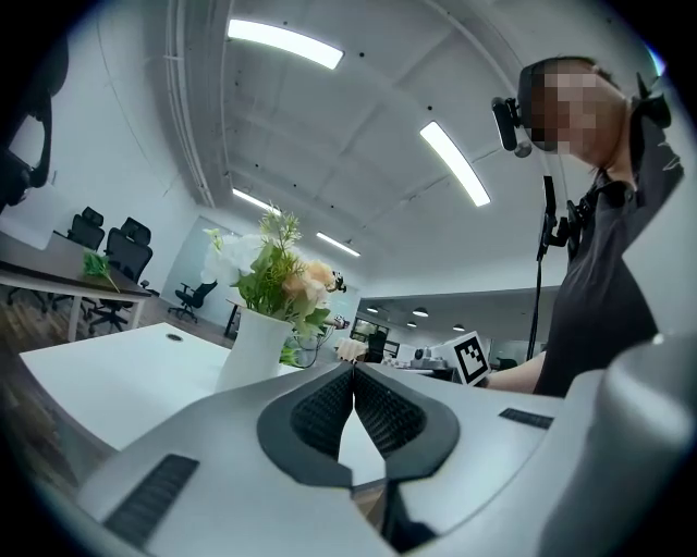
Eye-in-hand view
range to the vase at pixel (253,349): 184 mm
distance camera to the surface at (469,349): 174 mm
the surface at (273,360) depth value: 199 mm
